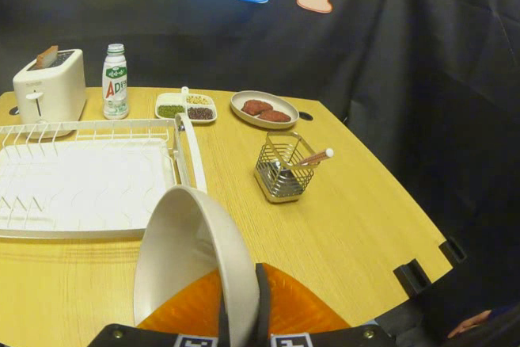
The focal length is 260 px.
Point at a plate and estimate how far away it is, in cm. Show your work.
Position in the image: (246, 95)
Edges: (231, 100), (296, 120)
Span in pixels = sqrt((296 - 231)**2 + (120 - 100)**2) = 68 px
Physical span ~ 19.7 cm
Depth = focal length * physical span / span in pixels = 260 * 19.7 / 68 = 75.3 cm
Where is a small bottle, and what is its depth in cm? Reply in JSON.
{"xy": [112, 78], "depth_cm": 46.5}
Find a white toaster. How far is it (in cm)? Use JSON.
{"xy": [49, 85], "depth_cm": 35.6}
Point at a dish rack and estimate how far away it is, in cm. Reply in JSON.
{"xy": [49, 182], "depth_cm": 34.3}
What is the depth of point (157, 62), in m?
0.785
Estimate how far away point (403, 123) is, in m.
0.931
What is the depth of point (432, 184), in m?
0.841
